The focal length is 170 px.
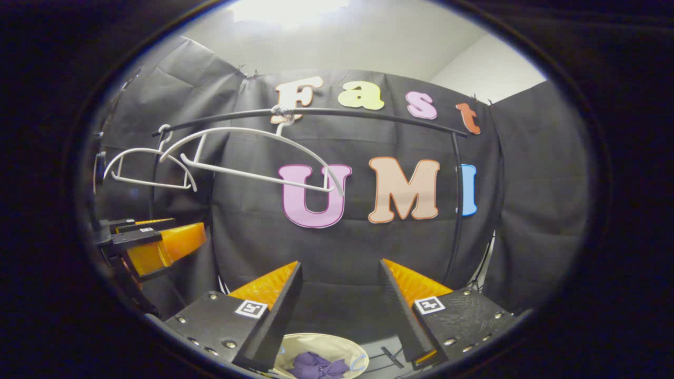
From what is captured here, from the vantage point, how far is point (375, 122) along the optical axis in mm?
709

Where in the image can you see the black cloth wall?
(532,200)

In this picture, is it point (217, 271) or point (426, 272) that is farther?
point (426, 272)

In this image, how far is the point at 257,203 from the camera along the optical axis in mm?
666

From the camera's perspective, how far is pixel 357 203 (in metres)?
0.675

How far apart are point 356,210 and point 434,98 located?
92.1cm

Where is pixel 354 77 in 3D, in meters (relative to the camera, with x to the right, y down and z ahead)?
(0.097, -0.782, 0.769)

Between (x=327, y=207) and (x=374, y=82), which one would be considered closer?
(x=327, y=207)

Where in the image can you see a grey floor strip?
(374, 349)

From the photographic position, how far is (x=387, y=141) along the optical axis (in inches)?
27.39

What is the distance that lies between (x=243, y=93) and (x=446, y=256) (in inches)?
59.95

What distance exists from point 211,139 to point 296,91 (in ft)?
1.682

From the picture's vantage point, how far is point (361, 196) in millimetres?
676

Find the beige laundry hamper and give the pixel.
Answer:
(345, 350)

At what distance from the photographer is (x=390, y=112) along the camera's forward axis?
72.4 cm

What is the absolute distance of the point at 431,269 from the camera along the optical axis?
0.648 m

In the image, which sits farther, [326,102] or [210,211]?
[326,102]

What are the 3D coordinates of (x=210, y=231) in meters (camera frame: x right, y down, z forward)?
(-0.564, 0.189, 0.570)

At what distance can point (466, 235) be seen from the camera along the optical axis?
2.188 feet

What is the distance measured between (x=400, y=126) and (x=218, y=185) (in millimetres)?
900
